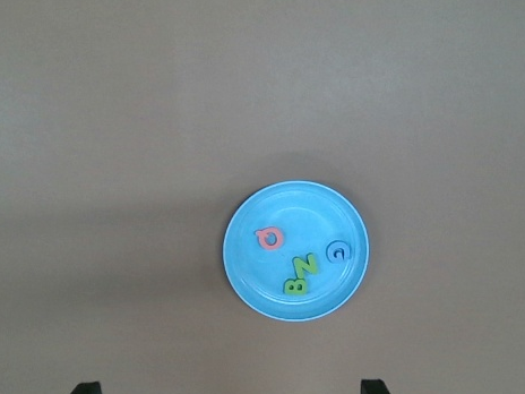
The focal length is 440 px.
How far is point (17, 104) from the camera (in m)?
0.578
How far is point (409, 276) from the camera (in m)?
0.630
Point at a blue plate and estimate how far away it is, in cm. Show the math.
Position in the image: (297, 238)
Endpoints: (223, 251), (368, 251)
Size in the image = 368 - 223 = 145 px
True size ≈ 19.9 cm
Distance from the camera = focal length * true size / size in the image = 440 * 19.9 / 145 = 60.4 cm
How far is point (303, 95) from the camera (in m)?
0.577
